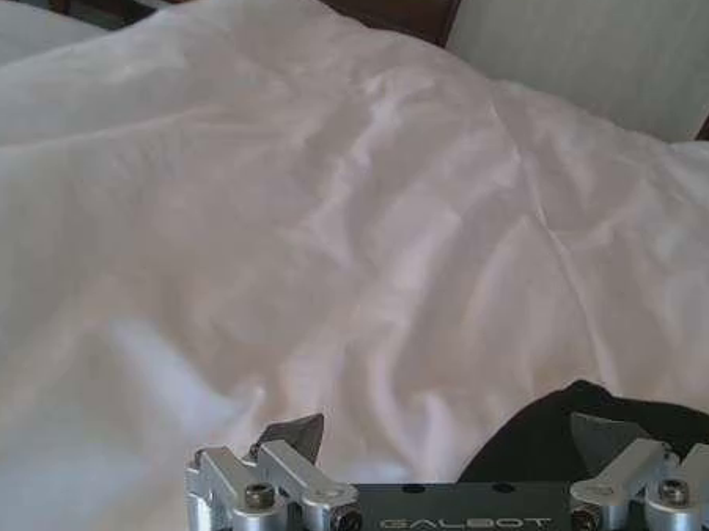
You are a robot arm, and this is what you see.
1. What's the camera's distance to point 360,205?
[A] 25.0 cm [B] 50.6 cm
[B] 50.6 cm
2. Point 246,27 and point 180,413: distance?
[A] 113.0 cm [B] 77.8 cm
[B] 77.8 cm
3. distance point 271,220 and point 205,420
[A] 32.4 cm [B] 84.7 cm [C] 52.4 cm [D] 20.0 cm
[D] 20.0 cm
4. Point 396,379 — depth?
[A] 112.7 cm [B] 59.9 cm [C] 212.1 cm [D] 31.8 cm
[D] 31.8 cm
